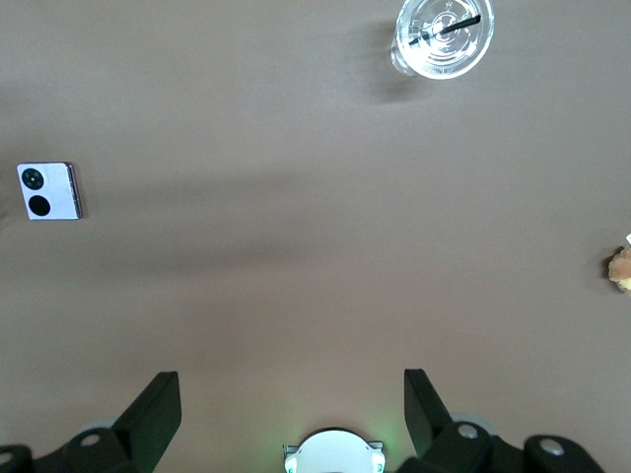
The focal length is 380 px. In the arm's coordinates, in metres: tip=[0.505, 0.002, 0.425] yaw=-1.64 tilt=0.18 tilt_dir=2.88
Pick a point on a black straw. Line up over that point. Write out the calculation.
Black straw: at (468, 23)
Where the gripper would land: (317, 196)
Error right in the picture ≈ 0.151 m
Error up in the picture ≈ 0.195 m
Picture right, in the arm's axes = (cos(yaw), sin(yaw)) = (cos(-1.64), sin(-1.64)) = (-0.069, -0.998)
Picture up, in the arm's axes = (-sin(yaw), cos(yaw)) = (0.998, -0.069)
Move = error right × picture right + error up × picture up = 0.151 × (-0.069, -0.998) + 0.195 × (0.998, -0.069) = (0.184, -0.164) m
New position = tip + move = (0.505, 0.002) + (0.184, -0.164) = (0.689, -0.162) m
Length of the move = √(0.184² + (-0.164)²) = 0.246 m
Lined up to begin with (within 0.02 m)? 0.246 ≥ 0.02, so no
